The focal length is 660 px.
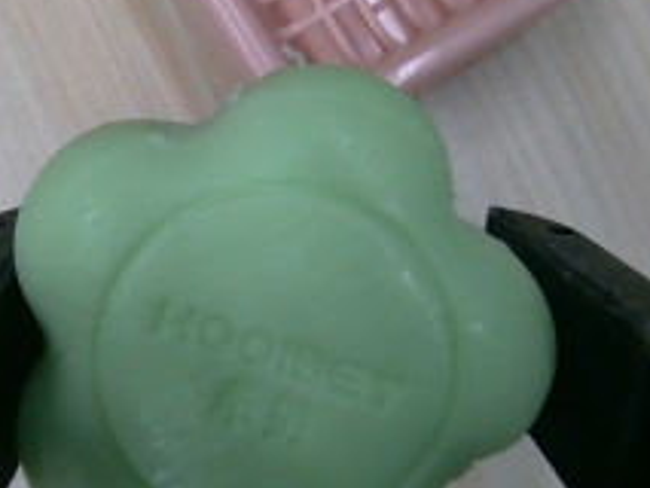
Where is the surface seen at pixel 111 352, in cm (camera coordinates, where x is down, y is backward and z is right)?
(1.1, -6.6, -2.2)

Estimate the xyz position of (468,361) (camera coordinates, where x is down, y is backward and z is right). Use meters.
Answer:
(0.012, -0.072, 0.014)

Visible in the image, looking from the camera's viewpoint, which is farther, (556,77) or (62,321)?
(556,77)

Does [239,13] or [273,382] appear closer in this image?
[273,382]

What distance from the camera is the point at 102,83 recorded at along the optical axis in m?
0.160

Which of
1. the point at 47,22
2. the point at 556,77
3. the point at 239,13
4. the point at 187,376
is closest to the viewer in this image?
the point at 187,376

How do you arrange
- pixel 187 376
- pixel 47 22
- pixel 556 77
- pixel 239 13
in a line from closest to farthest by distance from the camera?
pixel 187 376 < pixel 239 13 < pixel 47 22 < pixel 556 77

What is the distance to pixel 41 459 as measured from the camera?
73 millimetres

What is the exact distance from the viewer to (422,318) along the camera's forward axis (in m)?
0.069

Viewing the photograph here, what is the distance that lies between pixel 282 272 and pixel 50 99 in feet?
0.395

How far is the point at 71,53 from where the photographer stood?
15.9cm

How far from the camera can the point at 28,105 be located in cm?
15.8

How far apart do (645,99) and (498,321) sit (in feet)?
0.436

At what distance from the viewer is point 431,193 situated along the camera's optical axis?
0.238 feet

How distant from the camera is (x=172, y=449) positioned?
0.068m

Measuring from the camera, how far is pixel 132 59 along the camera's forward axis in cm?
16.2

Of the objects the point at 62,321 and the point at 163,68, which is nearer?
the point at 62,321

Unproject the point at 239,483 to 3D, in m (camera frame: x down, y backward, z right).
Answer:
(0.025, -0.069, -0.009)

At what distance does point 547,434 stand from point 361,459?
31 millimetres

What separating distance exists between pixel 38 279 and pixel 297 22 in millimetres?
110

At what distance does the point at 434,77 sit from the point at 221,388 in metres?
0.094

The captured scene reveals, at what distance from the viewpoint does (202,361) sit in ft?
0.219
